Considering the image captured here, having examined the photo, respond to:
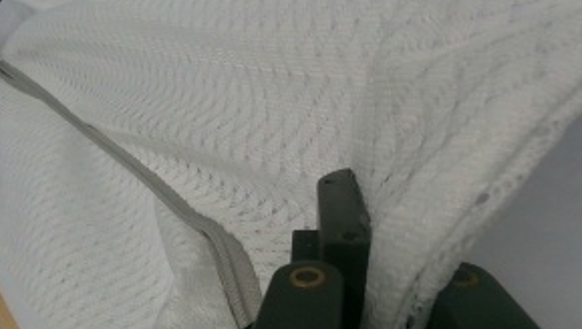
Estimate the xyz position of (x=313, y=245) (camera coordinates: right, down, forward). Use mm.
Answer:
(5, 17, 91)

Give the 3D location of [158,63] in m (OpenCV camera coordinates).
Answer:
(-0.067, -0.051, 0.231)

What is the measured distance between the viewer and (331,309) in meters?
0.06

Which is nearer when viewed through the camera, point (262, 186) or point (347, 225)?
point (347, 225)

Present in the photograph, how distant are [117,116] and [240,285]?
13.5 centimetres

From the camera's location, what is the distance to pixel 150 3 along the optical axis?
0.25m

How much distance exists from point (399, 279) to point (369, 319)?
12mm

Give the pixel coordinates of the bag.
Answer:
[317, 69]

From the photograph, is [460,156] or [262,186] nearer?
[460,156]

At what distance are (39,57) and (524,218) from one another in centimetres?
32.0

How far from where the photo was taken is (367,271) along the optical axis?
8.2 centimetres

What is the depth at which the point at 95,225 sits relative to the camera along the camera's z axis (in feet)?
0.71

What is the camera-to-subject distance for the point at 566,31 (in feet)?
0.33

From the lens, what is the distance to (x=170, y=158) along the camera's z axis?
203 mm

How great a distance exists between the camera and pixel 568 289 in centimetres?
10.3

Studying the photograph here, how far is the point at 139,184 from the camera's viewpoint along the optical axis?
20.9 centimetres

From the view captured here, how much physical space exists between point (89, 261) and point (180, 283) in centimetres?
6.7

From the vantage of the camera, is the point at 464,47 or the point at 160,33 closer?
the point at 464,47
